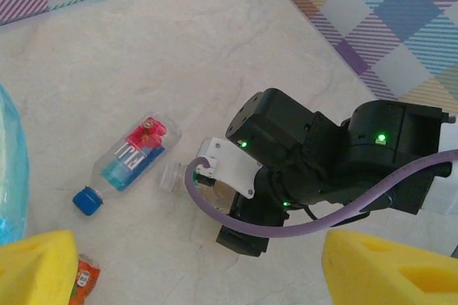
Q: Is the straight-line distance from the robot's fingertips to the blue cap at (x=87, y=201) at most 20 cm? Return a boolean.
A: false
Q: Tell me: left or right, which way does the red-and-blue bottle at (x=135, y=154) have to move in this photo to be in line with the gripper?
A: right
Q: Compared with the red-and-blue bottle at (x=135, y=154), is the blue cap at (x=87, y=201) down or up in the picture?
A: down
